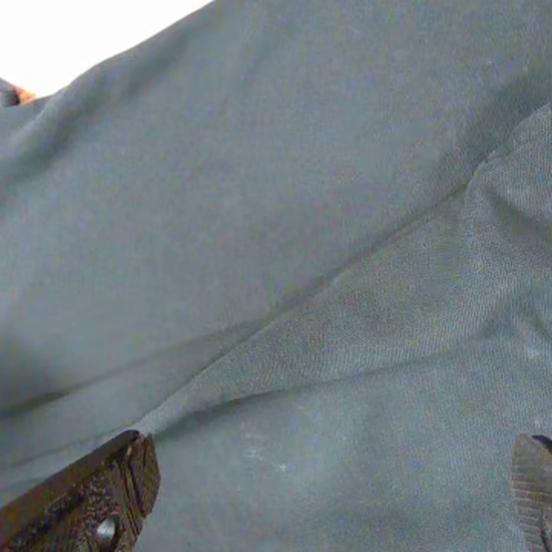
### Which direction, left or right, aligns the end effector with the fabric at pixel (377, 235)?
right

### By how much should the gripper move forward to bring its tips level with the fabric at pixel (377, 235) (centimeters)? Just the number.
12.9

